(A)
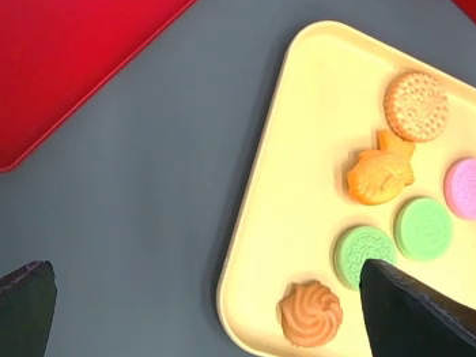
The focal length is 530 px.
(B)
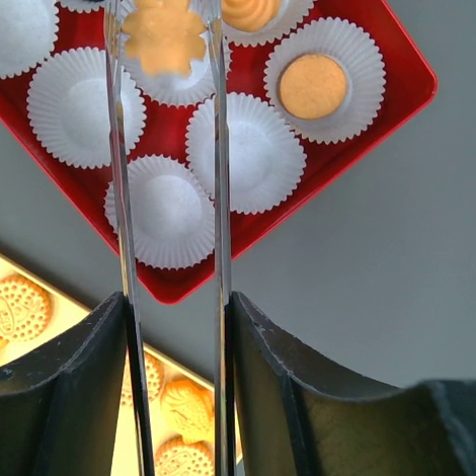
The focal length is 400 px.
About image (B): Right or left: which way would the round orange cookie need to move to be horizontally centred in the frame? Left
